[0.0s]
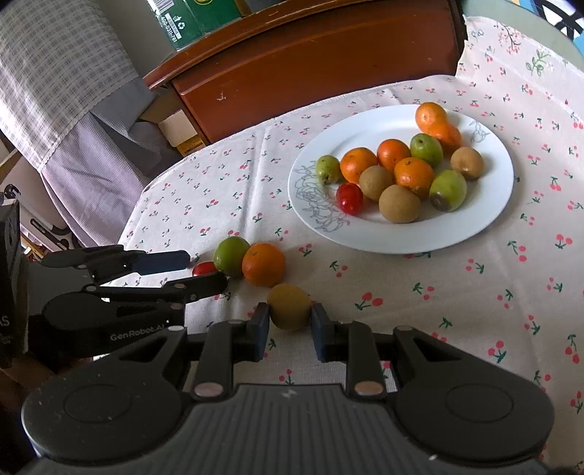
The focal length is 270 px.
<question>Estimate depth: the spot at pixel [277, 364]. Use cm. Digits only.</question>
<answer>16.1</answer>
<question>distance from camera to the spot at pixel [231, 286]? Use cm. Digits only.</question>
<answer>22.0</answer>
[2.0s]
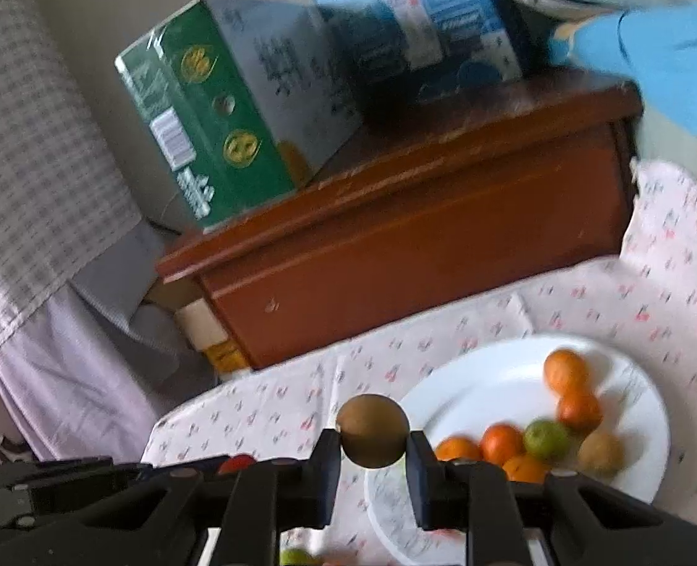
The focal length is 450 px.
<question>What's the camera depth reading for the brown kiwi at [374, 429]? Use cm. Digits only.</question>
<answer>13.8</answer>
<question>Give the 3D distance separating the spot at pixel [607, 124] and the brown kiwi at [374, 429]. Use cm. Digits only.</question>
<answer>36.2</answer>
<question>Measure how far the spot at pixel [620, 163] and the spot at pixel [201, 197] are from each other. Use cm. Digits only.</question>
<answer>39.4</answer>
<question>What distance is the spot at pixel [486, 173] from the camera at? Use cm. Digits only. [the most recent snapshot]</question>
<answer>38.6</answer>
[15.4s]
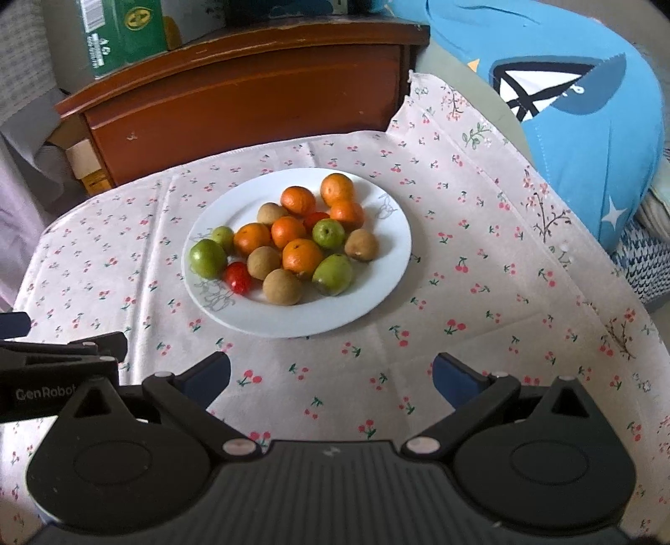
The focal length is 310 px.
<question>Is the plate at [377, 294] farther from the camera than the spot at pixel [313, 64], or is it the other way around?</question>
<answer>spot at pixel [313, 64]</answer>
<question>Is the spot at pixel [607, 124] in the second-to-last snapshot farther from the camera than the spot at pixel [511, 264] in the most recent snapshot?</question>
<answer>yes</answer>
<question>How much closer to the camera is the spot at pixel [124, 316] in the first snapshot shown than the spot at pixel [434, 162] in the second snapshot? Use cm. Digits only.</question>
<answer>24.4</answer>
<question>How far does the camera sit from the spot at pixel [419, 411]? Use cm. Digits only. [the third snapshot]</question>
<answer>18.6</answer>
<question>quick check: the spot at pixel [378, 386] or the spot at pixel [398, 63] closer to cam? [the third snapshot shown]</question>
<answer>spot at pixel [378, 386]</answer>
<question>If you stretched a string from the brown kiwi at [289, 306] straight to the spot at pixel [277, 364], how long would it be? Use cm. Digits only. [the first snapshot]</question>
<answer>4.8</answer>
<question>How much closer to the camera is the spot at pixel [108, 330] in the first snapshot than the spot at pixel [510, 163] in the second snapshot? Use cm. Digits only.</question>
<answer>26.0</answer>
